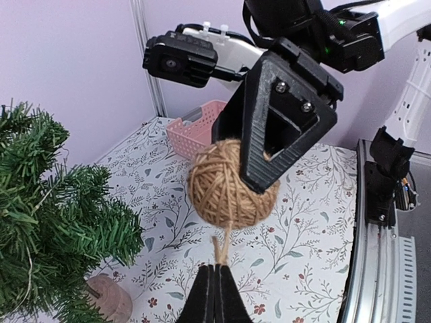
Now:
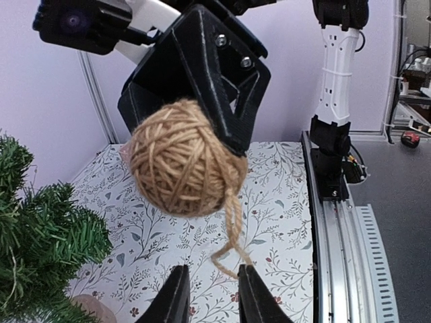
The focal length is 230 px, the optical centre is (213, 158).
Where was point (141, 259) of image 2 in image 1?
[171, 248]
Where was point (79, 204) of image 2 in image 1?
[116, 176]
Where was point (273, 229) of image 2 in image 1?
[312, 244]
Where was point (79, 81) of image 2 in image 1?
[133, 49]
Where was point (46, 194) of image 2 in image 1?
[79, 175]
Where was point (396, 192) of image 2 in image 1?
out of view
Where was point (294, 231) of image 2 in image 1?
[334, 250]
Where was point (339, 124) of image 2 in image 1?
[404, 144]
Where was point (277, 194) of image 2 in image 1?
[323, 205]
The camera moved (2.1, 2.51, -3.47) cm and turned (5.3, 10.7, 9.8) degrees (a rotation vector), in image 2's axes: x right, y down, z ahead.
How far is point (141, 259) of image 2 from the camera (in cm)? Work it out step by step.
Same point in image 1: (171, 248)
Lens distortion: too large to triangulate
Depth ≈ 39.6 cm
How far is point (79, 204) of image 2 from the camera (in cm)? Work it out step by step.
Same point in image 1: (116, 176)
Lens distortion: too large to triangulate
Depth ≈ 55.5 cm
